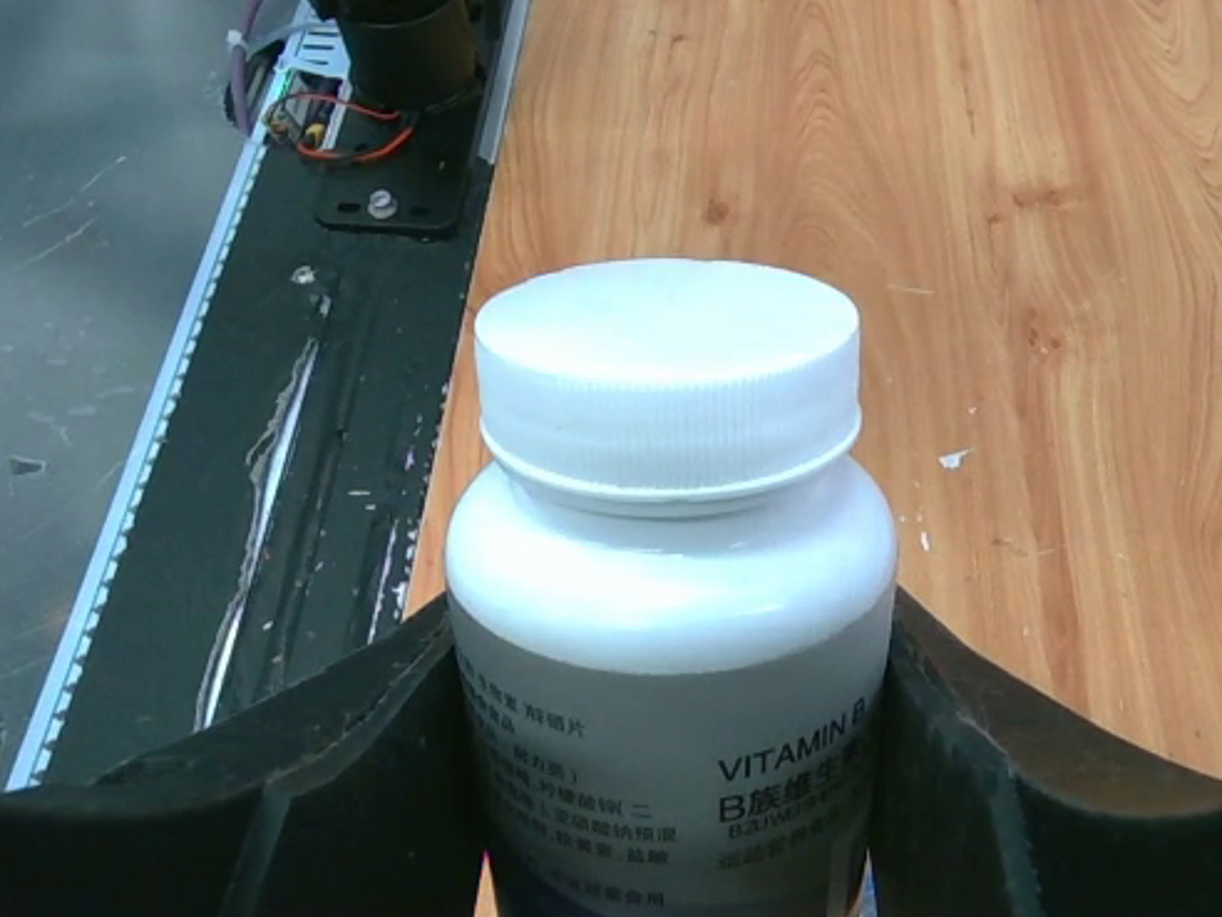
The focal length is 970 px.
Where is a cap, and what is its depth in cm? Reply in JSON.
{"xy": [659, 378], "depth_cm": 8.2}
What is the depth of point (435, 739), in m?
0.11
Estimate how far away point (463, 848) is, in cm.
11.6
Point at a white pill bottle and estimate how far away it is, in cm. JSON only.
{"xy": [674, 547], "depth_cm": 8.8}
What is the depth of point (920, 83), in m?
0.54
